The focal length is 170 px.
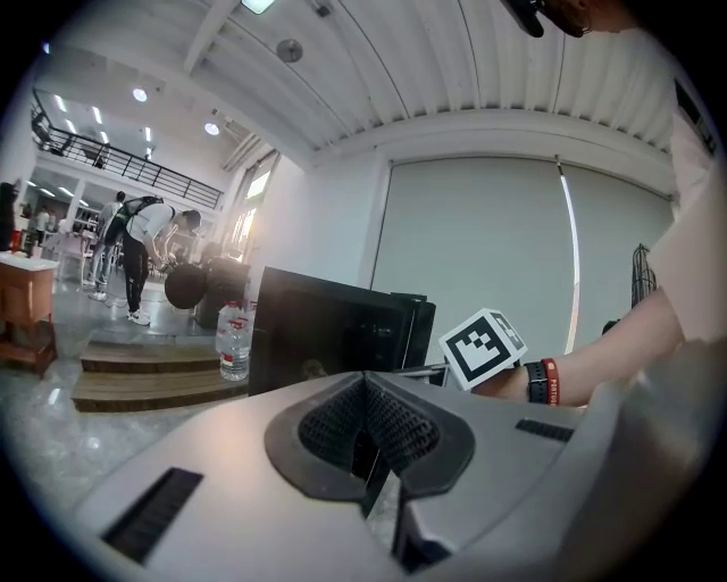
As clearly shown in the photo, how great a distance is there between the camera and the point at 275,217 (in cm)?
252.7

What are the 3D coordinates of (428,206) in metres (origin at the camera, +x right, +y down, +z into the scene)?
(0.653, -0.824, 1.562)

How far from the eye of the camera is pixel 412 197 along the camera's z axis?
5.435ft

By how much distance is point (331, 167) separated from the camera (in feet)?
6.683

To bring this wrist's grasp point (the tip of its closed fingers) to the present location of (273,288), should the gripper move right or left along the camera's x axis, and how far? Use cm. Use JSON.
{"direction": "left", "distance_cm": 17.1}

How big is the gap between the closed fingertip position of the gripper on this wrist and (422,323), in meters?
0.369

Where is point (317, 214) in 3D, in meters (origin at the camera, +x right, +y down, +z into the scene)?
(-0.565, -0.924, 1.998)

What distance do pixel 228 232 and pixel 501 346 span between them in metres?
6.235

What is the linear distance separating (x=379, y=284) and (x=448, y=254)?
0.710 m

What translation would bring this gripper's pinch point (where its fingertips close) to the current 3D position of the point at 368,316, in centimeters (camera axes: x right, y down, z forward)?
(0.6, 2.0, 34.1)

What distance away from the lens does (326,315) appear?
35.6cm

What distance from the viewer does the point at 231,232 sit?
4257mm

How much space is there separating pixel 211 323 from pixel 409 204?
2743mm

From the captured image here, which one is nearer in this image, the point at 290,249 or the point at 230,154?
the point at 290,249

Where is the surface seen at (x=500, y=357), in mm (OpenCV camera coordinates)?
(127, 64, 129)

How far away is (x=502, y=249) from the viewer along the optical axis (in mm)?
1202

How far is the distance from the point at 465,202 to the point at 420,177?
0.574m

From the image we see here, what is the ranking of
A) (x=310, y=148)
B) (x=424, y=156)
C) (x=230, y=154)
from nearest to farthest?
(x=424, y=156)
(x=310, y=148)
(x=230, y=154)

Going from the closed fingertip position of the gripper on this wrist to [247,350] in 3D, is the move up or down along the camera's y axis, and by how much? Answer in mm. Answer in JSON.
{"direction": "down", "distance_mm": 510}

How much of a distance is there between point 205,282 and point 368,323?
89.44 inches

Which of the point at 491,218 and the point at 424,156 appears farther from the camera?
the point at 424,156

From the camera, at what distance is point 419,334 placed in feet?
1.454

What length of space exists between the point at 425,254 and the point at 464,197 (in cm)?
68.7

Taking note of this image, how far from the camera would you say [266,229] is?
2629 millimetres

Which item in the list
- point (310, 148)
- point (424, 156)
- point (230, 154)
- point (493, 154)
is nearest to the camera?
point (493, 154)

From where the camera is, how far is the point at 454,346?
0.165 metres

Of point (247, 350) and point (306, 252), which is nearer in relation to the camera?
point (247, 350)
